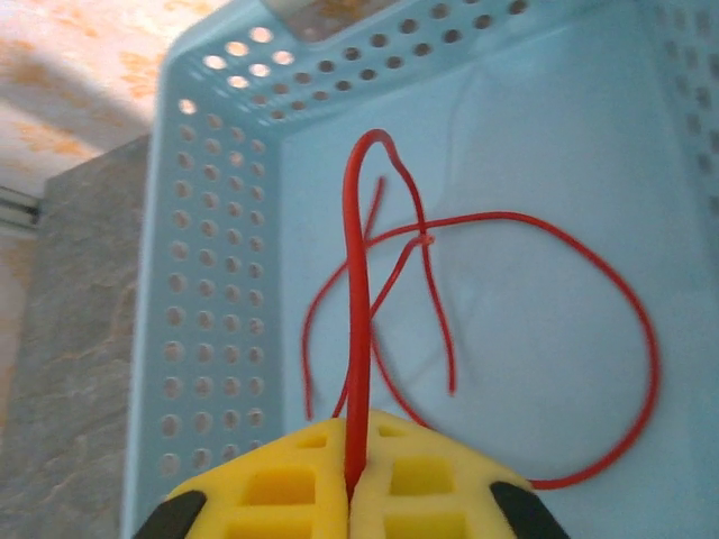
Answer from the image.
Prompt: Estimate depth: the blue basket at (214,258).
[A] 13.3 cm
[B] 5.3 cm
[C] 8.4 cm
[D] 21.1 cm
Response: D

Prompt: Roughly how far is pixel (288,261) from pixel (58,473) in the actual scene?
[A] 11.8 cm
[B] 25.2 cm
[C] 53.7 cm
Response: B

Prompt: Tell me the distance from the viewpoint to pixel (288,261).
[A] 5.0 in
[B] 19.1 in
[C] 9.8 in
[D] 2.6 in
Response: C

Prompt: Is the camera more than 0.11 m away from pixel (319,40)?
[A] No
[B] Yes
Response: B

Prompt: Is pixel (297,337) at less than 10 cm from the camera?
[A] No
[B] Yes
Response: A

